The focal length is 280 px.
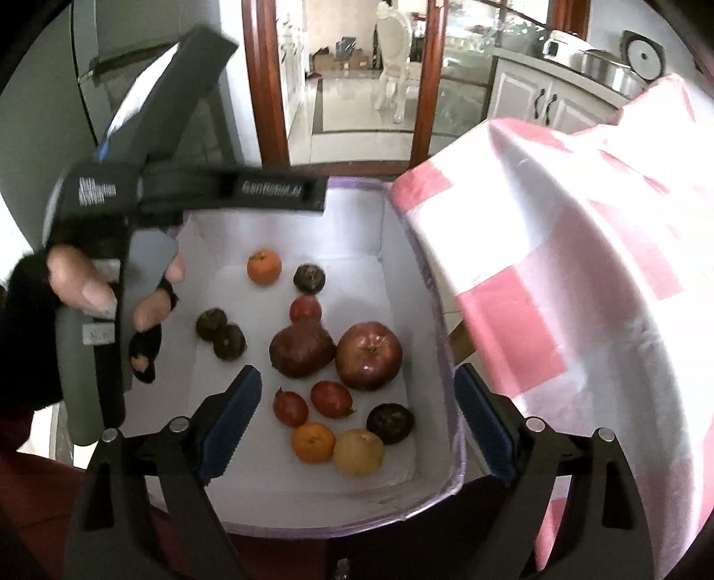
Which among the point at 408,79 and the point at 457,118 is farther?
the point at 408,79

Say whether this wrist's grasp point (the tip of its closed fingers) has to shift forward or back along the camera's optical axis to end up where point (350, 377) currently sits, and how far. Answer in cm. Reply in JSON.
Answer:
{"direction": "forward", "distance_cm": 10.5}

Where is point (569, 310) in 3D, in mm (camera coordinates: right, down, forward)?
(90, 6, 91)

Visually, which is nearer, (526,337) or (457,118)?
(526,337)

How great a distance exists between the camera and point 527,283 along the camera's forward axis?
109 mm

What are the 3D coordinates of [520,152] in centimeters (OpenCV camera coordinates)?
(9.0, -8.0, 11.7)

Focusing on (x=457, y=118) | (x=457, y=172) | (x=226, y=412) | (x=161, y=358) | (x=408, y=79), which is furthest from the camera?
(x=408, y=79)

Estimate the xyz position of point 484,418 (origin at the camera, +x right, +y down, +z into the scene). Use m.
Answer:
(0.044, 0.042, 0.080)

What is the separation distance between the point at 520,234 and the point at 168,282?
18.3 cm

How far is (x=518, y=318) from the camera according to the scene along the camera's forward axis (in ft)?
0.358

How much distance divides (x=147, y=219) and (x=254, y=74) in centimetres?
118.7

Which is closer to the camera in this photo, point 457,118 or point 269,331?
point 269,331

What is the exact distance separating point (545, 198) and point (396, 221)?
18.2 cm

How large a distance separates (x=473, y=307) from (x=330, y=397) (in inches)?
6.35

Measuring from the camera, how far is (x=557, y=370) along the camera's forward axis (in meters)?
0.092

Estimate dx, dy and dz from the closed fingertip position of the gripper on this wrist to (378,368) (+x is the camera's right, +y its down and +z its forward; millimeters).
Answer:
(17, 25, 99)

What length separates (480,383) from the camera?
3.61 inches

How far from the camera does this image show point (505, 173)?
12.4cm

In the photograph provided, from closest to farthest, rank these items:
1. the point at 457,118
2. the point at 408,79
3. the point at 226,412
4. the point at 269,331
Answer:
the point at 226,412 < the point at 269,331 < the point at 457,118 < the point at 408,79

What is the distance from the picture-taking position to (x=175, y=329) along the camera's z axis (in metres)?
0.248

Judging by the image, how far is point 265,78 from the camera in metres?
0.833

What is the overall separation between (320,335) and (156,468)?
20.4 cm

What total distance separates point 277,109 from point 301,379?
1208 mm

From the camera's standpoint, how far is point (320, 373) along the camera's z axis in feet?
0.890

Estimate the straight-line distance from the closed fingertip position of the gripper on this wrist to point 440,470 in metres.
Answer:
0.102

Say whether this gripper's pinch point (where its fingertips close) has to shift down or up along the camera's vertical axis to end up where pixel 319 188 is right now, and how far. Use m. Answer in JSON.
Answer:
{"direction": "up", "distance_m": 0.088}

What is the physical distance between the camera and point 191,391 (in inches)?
9.85
